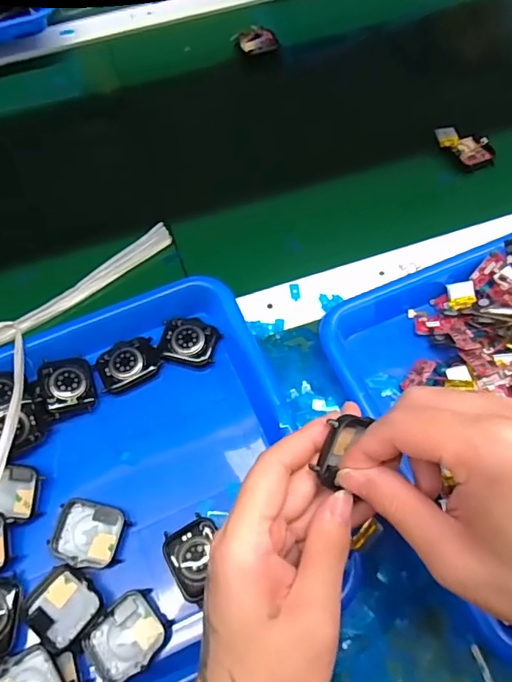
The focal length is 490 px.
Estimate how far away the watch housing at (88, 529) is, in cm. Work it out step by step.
Endpoints: (98, 502), (76, 568)
Real size ≈ 4.5 cm
Size in the image = √((98 − 76)² + (568 − 502)²) = 70 px
Distance from the camera = focal length × real size / size in the image = 490 × 4.5 / 70 = 31.5 cm
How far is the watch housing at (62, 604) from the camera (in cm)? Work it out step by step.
Endpoints: (88, 579), (35, 634)
Real size ≈ 4.6 cm
Size in the image = √((88 − 35)² + (634 − 579)²) = 76 px
Distance from the camera = focal length × real size / size in the image = 490 × 4.6 / 76 = 29.7 cm
